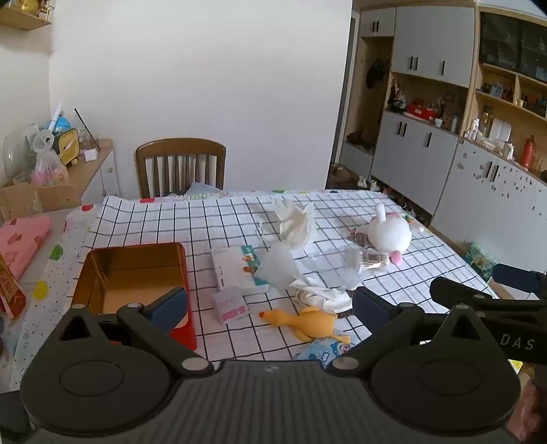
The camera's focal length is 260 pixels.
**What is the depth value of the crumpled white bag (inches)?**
21.0

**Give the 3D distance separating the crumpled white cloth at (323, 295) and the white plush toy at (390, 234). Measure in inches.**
9.9

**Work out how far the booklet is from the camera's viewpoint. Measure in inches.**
17.2

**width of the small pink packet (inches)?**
1.8

